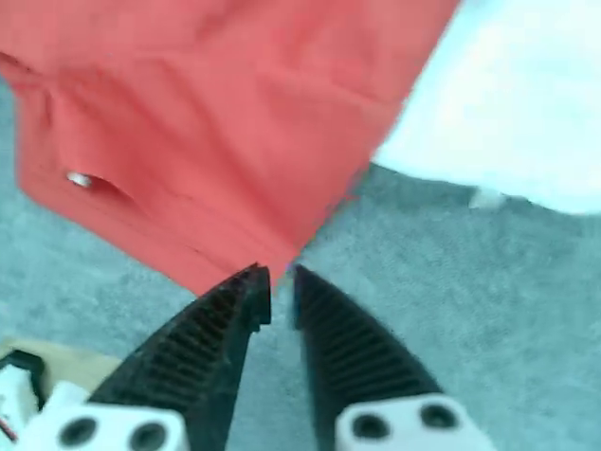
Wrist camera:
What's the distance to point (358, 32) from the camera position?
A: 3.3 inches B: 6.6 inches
B
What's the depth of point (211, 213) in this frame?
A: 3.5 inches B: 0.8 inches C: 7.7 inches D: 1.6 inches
C
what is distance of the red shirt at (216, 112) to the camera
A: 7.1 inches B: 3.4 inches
A
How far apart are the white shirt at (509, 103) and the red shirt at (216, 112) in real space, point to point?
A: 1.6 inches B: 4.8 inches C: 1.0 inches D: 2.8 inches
B
